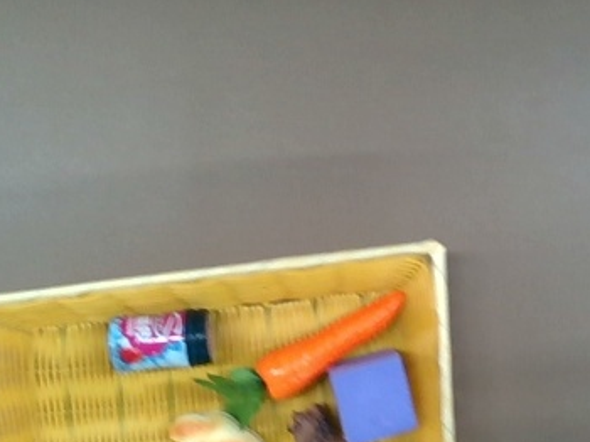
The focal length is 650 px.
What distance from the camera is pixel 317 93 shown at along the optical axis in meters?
0.581

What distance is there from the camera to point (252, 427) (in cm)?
57.2

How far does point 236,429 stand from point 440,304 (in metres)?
0.203

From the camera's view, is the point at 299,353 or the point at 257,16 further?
the point at 257,16

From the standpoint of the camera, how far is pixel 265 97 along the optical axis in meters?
0.582

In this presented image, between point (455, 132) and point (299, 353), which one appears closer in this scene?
point (299, 353)

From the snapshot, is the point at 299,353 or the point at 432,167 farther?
the point at 432,167

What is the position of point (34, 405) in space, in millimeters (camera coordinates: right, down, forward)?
(-226, 161, 576)

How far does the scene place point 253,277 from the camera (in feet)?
1.709

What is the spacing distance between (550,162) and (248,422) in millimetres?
354

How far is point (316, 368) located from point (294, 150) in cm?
18.9

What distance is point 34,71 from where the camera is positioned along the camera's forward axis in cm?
58.7

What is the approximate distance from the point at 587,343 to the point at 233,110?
0.381 metres

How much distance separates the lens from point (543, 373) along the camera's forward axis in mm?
570

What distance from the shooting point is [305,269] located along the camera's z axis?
20.26 inches

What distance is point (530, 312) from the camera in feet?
1.876

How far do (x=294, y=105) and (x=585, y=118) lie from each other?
0.857 feet

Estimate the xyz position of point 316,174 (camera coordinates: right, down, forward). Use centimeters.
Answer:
(1.9, -3.9, 57.9)

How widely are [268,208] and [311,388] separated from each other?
163mm

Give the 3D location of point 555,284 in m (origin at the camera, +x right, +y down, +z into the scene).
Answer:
(0.237, 0.057, 0.572)

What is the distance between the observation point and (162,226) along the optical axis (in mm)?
581
